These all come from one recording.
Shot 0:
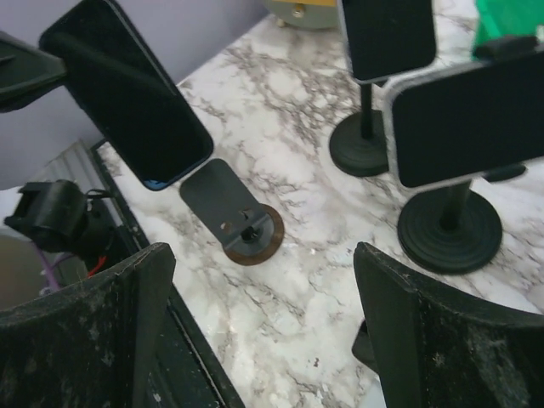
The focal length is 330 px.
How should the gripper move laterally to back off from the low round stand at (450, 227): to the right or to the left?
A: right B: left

B

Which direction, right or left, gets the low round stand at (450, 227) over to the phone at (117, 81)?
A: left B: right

A

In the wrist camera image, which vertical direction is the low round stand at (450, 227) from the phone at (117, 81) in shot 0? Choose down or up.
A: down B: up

A

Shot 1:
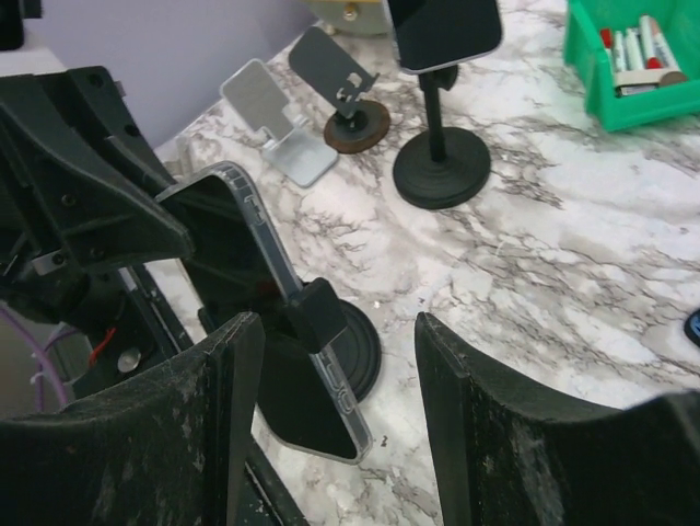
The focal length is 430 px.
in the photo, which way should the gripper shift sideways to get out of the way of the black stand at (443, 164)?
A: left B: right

A

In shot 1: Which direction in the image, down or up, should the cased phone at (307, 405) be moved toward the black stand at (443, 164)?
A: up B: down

A

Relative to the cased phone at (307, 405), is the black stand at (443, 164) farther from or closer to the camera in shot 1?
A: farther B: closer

A

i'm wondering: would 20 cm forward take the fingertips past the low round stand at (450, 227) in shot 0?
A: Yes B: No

A

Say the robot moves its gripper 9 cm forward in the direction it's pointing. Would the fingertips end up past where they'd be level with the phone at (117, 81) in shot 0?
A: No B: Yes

A

